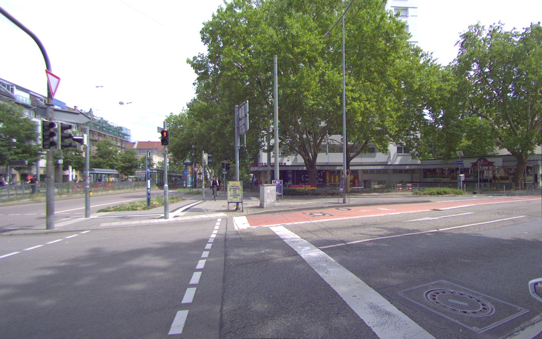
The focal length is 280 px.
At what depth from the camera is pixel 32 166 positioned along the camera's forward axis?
53.8 meters

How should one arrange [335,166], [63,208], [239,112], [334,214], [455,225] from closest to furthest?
[455,225] < [334,214] < [239,112] < [63,208] < [335,166]

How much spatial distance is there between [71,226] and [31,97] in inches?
2664

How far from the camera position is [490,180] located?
3390 cm

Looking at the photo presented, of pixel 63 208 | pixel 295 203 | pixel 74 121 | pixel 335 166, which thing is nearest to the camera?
pixel 74 121

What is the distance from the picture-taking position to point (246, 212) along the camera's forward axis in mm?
11197

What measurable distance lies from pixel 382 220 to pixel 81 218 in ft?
36.7

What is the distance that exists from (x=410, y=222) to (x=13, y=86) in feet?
222

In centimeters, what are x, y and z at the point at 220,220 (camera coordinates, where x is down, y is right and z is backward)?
(167, -187, -988)

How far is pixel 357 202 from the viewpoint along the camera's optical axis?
14620 millimetres

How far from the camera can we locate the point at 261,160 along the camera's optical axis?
42996mm

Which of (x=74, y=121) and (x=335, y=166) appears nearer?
(x=74, y=121)

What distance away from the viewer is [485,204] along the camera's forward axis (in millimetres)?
13871

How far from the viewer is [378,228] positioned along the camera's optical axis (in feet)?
25.8

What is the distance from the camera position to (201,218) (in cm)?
1015

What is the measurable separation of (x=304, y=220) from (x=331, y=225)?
1427mm

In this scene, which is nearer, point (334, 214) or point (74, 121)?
point (74, 121)

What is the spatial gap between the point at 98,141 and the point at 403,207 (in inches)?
3004

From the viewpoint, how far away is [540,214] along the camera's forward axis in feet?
33.6

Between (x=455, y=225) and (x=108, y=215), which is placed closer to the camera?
(x=455, y=225)

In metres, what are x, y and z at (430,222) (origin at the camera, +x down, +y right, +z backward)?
(1.57, 5.07, -8.94)

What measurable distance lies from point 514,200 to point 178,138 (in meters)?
49.9

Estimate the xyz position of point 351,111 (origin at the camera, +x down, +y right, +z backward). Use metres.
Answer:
(-4.11, 5.55, -19.82)
